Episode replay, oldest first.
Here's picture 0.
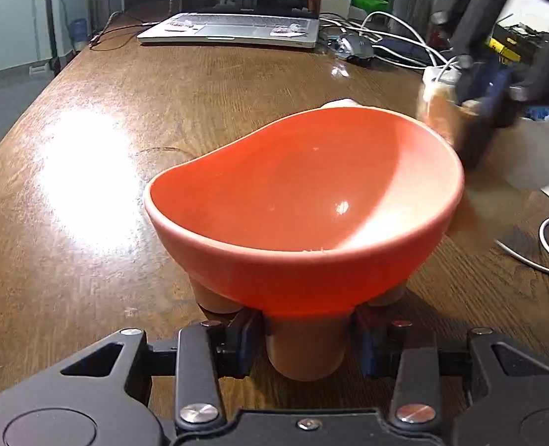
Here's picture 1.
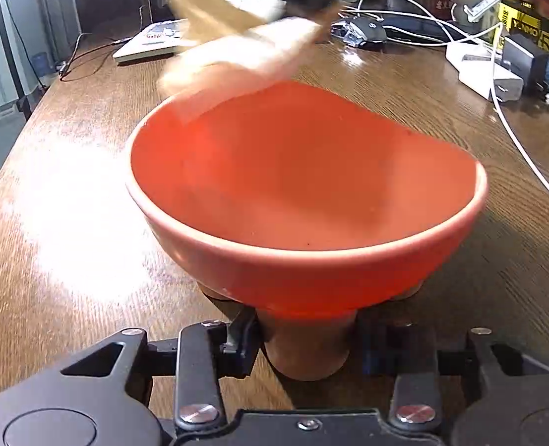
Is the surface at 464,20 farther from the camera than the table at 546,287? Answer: yes
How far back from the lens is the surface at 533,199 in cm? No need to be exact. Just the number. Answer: 21
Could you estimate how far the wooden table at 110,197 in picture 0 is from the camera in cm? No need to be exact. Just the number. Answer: 25
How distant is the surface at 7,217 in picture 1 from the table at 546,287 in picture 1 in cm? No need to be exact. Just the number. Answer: 37
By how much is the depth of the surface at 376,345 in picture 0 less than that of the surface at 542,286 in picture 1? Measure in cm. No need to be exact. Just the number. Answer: 7
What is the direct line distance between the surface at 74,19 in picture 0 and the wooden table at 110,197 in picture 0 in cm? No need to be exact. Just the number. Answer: 369
